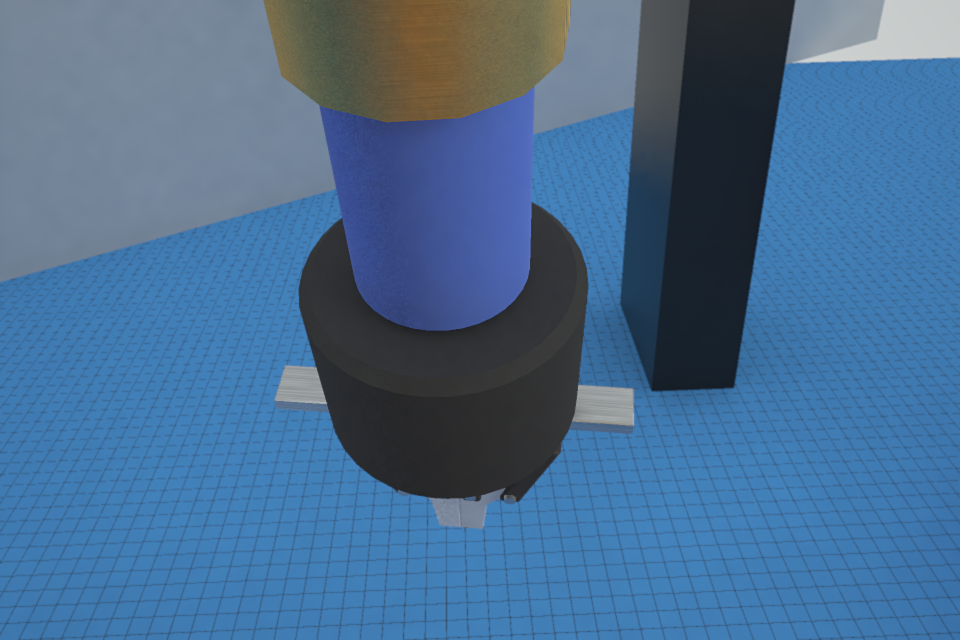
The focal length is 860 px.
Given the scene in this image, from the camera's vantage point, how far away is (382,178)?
189mm

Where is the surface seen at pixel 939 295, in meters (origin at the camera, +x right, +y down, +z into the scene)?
(1.182, -0.063, 2.205)

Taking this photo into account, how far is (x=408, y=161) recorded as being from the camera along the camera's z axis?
0.18 m

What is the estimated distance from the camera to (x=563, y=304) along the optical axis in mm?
235

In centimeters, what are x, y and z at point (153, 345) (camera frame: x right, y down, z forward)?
(-79.4, 6.2, 208.5)

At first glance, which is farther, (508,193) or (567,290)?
(567,290)

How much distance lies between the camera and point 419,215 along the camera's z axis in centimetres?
19.5

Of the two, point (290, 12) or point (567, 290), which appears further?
point (567, 290)

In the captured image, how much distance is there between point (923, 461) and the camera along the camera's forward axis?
165.7 cm

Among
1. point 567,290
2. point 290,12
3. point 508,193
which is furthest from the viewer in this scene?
point 567,290

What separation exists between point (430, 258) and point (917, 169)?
3.18 metres

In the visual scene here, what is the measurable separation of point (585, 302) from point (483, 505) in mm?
124

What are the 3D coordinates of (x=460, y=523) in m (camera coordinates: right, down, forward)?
(-0.008, 0.082, 0.347)

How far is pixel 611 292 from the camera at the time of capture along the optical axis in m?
2.26

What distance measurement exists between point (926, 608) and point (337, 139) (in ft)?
4.82

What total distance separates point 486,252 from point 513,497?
0.453 ft

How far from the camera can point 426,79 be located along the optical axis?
0.523ft

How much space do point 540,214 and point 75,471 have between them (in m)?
1.68

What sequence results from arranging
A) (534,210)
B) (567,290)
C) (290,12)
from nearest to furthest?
(290,12), (567,290), (534,210)

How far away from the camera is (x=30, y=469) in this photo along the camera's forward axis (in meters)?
1.70

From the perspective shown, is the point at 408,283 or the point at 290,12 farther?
the point at 408,283

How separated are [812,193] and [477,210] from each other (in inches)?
111.75

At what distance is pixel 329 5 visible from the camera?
151 millimetres
